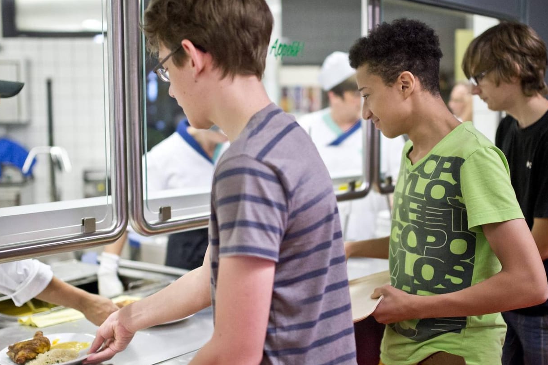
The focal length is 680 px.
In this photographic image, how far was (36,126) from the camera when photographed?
197 inches

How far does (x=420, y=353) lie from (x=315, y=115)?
2.36m

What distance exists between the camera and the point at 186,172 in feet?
9.88

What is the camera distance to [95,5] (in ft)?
14.2

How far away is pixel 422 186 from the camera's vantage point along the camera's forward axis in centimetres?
146

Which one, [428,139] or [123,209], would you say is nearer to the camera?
[428,139]

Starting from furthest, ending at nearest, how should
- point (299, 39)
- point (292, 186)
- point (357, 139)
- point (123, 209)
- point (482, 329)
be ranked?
point (357, 139), point (299, 39), point (123, 209), point (482, 329), point (292, 186)

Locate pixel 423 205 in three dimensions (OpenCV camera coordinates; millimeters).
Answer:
(320, 50, 1457)

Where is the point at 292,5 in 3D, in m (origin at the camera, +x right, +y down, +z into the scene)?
(0.11, -1.03, 4.00)

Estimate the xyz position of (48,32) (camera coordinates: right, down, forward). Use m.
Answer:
(-1.58, -1.05, 4.84)

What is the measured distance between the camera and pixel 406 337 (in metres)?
1.50

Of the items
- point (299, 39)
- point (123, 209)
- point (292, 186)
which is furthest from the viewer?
point (299, 39)

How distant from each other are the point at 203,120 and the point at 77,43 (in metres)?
4.39

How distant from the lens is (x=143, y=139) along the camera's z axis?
180 centimetres

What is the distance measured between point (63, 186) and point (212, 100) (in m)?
4.23

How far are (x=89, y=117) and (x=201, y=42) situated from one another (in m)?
4.49

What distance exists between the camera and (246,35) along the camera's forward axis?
0.90 m

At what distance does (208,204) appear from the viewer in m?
2.05

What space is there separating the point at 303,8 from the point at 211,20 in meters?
2.94

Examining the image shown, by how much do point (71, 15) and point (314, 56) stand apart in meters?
2.44

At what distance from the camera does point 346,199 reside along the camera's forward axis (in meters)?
2.51

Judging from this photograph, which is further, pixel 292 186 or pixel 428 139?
pixel 428 139
